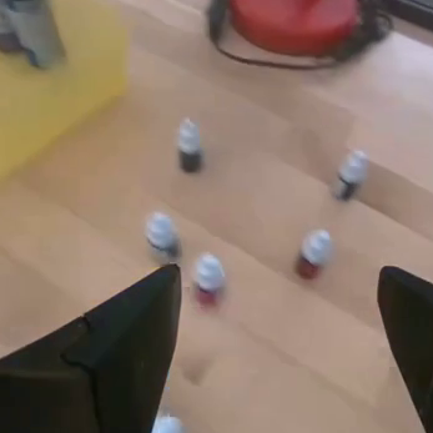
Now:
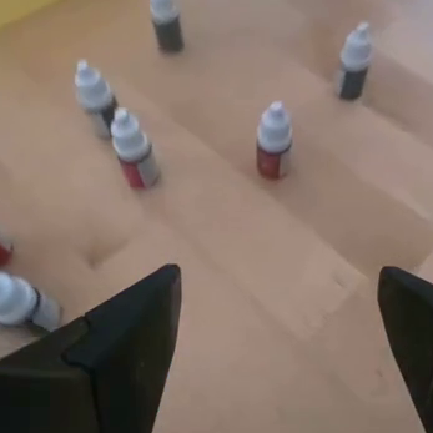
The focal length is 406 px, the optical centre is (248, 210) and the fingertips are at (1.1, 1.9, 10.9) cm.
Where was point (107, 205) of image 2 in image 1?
[187, 325]
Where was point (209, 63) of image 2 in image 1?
[227, 177]
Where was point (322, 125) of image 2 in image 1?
[331, 223]
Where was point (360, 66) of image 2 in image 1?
[358, 179]
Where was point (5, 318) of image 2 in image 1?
out of view
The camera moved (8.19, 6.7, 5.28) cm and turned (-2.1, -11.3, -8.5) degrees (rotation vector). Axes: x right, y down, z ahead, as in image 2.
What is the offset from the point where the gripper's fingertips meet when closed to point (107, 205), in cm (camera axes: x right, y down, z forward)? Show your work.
In image 1: (187, 325)
Lens distortion: small
Without the rotation = (187, 325) rotated by (2.1, 11.3, 8.5) degrees = (253, 303)
Parallax in x = 253 - 107 = 146 px
Pixels from centre = 253 - 248 = 5 px
Depth = (focal length * move right - pixels from centre * move ahead) / parallax = (406 * 8.19 - 5 * 5.28) / 146 = (3325.14 - 26.4) / 146 = 3298.74 / 146 = 22.6 cm
Right of the camera = (x - centre x) * depth / focal length = (107 - 248) * 22.6 / 406 = -7.8 cm
Down from the camera = (y - centre y) * depth / focal length = (205 - 210) * 22.6 / 406 = -0.3 cm
Offset = (right, down, depth) - fingertips = (-7.8, -0.3, 22.6) - (1.1, 1.9, 10.9) = (-8.9, -2.2, 11.7) cm
Would the fingertips close on that exact spot? no
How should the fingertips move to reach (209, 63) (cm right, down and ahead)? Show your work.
In image 1: (227, 177)
Lens distortion: small
Without the rotation = (227, 177) rotated by (2.1, 11.3, 8.5) degrees = (314, 165)
Parallax in x = 314 - 209 = 105 px
Pixels from centre = 314 - 248 = 66 px
Depth = (focal length * move right - pixels from centre * move ahead) / parallax = (406 * 8.19 - 66 * 5.28) / 105 = (3325.14 - 348.48) / 105 = 2976.66 / 105 = 28.3 cm
Right of the camera = (x - centre x) * depth / focal length = (209 - 248) * 28.3 / 406 = -2.7 cm
Down from the camera = (y - centre y) * depth / focal length = (63 - 210) * 28.3 / 406 = -10.2 cm
Offset = (right, down, depth) - fingertips = (-2.7, -10.2, 28.3) - (1.1, 1.9, 10.9) = (-3.8, -12.1, 17.4) cm
Would the fingertips close on that exact spot? no
